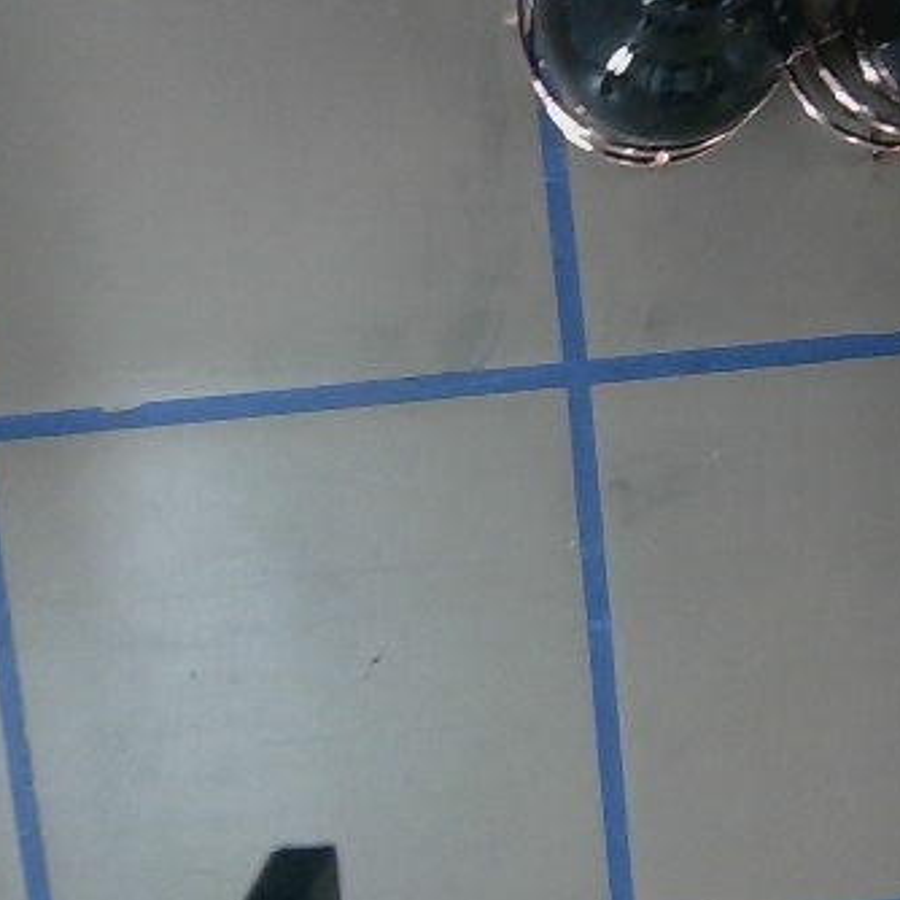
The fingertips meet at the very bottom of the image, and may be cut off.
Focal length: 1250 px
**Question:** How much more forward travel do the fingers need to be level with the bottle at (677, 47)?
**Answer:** Roughly 0.16 metres

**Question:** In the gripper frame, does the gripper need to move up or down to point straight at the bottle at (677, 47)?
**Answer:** Up

